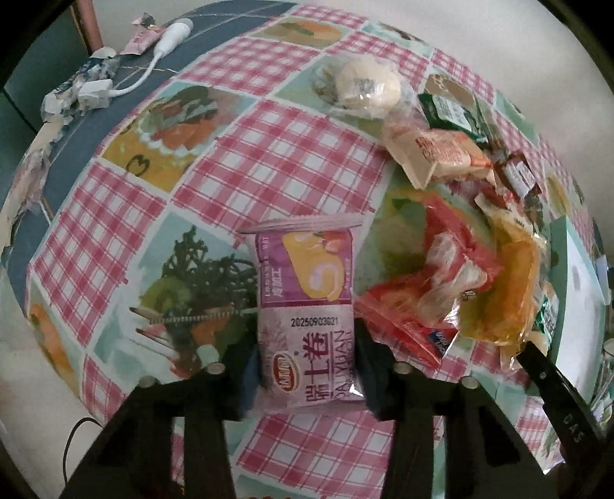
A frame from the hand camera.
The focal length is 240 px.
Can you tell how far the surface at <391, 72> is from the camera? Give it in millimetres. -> 146 mm.
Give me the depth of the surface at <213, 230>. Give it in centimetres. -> 13.9 cm.
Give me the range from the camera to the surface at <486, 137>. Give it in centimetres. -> 16.3 cm.
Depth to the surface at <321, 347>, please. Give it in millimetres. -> 96 mm.
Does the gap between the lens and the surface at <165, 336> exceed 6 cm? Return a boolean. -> True
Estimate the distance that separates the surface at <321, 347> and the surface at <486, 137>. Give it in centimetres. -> 25.4 cm.
